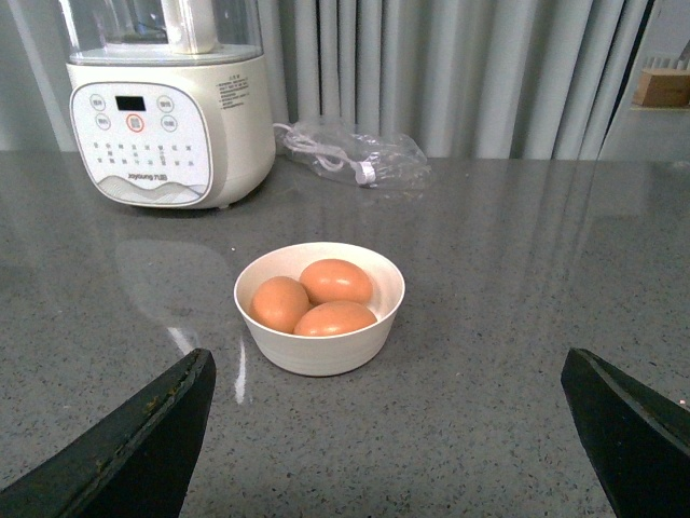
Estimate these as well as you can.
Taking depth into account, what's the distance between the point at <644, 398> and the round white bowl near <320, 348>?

about 200 mm

